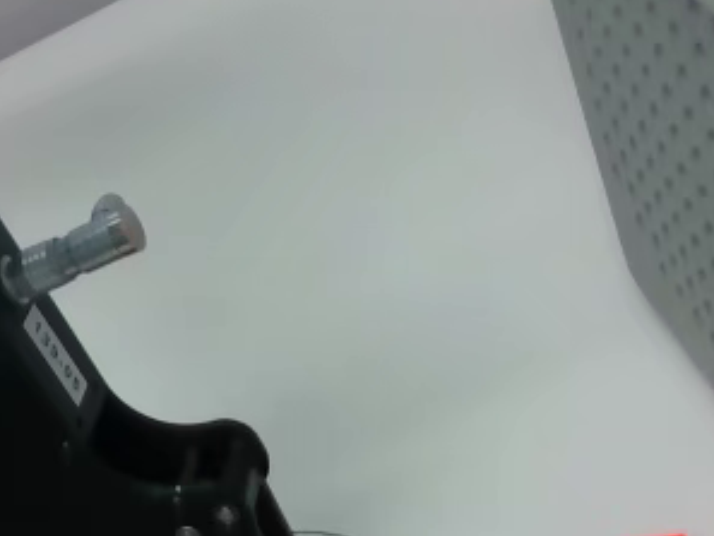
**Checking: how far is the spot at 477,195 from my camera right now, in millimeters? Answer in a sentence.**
The spot at 477,195 has a depth from the camera of 502 millimeters.

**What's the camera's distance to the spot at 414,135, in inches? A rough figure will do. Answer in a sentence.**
The estimated depth of the spot at 414,135 from the camera is 21 inches.

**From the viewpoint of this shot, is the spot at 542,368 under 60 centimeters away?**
yes

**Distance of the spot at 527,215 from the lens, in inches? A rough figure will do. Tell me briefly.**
The spot at 527,215 is at a depth of 19 inches.

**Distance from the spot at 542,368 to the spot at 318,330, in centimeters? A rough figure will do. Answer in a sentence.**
A straight line from the spot at 318,330 to the spot at 542,368 would be 8 centimeters long.

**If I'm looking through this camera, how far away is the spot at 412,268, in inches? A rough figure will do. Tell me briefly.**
The depth of the spot at 412,268 is 19 inches.

